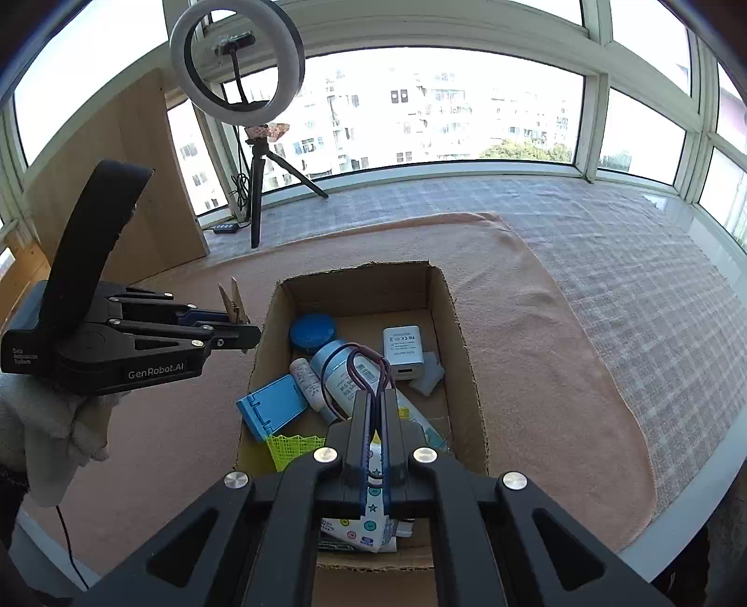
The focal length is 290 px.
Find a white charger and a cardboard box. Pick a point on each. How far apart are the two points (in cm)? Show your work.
White charger: pixel (403, 351), depth: about 25.5 cm
Cardboard box: pixel (460, 355), depth: about 22.4 cm
Gap across the image: about 4.4 cm
Depth gap = 25.5 - 22.4 = 3.1 cm
Total distance = sqrt(gap across the image^2 + depth gap^2) = sqrt(4.4^2 + 3.1^2) = 5.4 cm
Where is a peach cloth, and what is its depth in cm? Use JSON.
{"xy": [537, 336], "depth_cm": 28.6}
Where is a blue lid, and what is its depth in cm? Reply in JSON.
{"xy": [312, 330], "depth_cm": 30.1}
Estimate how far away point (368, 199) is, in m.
0.53
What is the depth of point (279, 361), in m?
0.27
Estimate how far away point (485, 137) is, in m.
0.54
